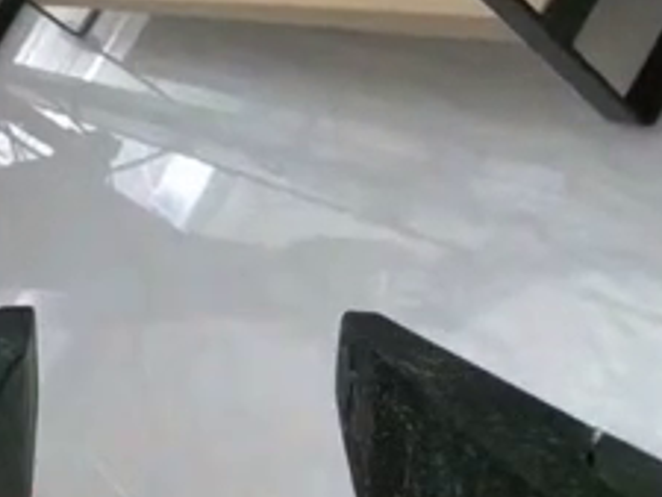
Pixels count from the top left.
Depth estimate for pixel (x=557, y=495), please. -> 7.1cm
what depth is pixel (x=660, y=42) at -> 27.1cm
Compute the depth of pixel (x=236, y=277) in camera coordinates. -> 35.5cm
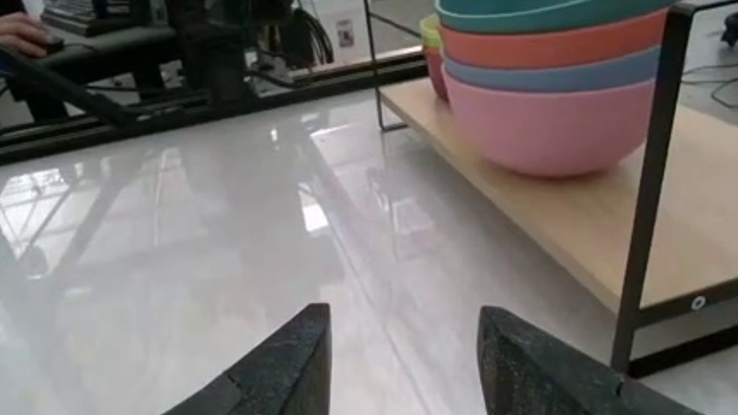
Depth estimate for pixel (x=12, y=310), please. -> 41.1cm
what depth is pixel (x=210, y=43) at -> 69.8cm
Compute the depth of pixel (x=479, y=226) in camera coordinates. -> 44.5cm
